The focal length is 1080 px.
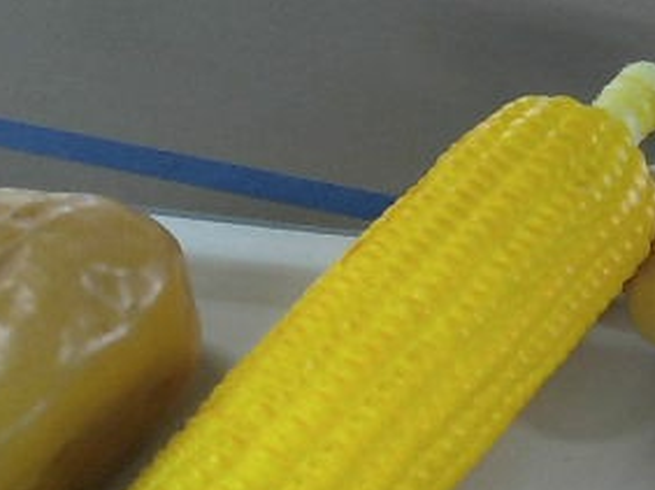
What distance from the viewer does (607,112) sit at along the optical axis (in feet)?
0.801

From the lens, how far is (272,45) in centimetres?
32.0

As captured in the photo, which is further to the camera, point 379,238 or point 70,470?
point 379,238

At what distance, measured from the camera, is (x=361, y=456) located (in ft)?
0.616

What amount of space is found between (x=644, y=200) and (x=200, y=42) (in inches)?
5.58

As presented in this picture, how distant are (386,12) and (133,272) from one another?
0.166 m

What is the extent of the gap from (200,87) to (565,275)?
13.2cm

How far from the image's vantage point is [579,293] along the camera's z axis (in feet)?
0.710

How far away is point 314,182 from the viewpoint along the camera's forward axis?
0.946ft

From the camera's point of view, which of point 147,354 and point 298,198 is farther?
point 298,198

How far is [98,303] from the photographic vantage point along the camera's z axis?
19.0cm

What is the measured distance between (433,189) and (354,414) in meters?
0.059

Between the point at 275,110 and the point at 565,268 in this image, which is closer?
the point at 565,268

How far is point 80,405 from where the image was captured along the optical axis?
18.6cm

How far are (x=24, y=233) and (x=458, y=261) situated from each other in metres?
0.082

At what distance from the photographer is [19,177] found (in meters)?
0.277

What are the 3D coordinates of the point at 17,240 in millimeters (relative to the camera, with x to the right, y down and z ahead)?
(-56, -1, 191)

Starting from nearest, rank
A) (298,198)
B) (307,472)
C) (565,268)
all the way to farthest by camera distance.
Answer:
(307,472) < (565,268) < (298,198)

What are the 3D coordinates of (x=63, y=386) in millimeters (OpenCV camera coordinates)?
(-46, 24, 183)

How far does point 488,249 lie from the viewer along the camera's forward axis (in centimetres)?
21.1

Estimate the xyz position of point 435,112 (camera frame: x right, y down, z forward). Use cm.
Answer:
(3.0, -3.7, 31.0)

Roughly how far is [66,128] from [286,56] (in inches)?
2.69

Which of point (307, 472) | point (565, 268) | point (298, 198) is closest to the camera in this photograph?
point (307, 472)
